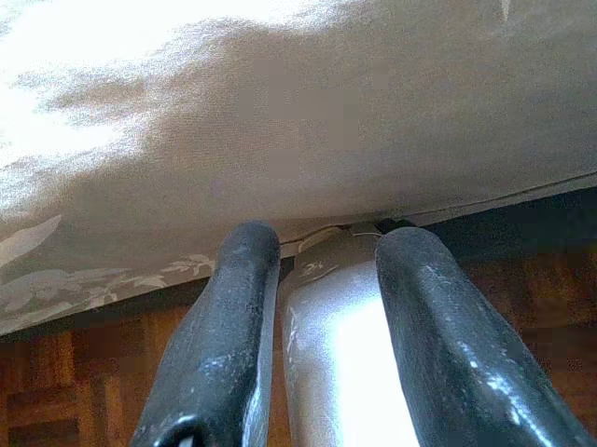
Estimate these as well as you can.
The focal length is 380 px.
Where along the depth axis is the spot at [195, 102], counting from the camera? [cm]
11.2 centimetres
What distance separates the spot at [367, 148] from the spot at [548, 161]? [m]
0.081 metres
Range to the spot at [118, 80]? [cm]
11.0 centimetres
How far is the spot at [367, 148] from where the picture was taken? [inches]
5.1 inches
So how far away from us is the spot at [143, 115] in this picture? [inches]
4.6 inches
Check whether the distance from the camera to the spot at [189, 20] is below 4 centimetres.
no
